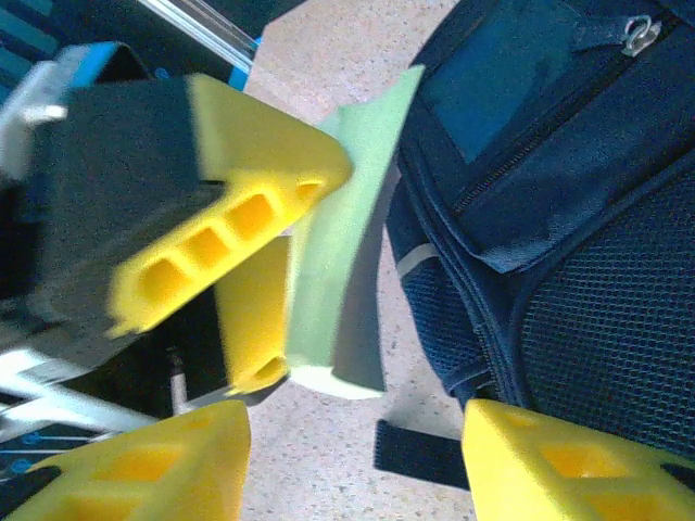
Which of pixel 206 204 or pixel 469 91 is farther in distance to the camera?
pixel 469 91

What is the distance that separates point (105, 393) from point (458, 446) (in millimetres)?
194

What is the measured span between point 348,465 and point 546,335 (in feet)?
0.67

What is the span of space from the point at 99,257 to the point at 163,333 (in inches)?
2.91

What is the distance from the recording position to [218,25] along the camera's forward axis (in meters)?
0.64

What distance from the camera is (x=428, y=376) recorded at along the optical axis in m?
0.27

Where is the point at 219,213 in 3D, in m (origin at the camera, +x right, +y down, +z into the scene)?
(-0.026, -0.010, 0.084)

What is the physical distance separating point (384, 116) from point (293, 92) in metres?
0.45

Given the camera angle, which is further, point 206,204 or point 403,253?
point 403,253

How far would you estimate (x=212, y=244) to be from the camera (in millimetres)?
91

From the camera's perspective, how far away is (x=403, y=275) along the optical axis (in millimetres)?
260

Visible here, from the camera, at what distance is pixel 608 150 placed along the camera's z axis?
0.15 metres

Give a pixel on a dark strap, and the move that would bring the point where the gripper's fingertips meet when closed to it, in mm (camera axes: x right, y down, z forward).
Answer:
(418, 450), offset (38, 71, 147)

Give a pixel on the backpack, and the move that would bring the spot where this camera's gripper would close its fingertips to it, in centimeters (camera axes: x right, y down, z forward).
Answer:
(565, 217), offset (7.9, -5.2, 6.4)

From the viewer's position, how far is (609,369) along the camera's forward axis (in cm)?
12.2

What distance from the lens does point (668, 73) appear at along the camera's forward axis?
0.469 ft

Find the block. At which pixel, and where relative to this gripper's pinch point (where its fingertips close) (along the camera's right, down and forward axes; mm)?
(342, 250), offset (-3, -38, -3)

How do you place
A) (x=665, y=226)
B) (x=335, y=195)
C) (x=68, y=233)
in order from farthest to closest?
(x=665, y=226) > (x=335, y=195) > (x=68, y=233)

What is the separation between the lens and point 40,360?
3.16 inches

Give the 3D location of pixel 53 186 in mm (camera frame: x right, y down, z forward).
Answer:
(-58, -16, 83)
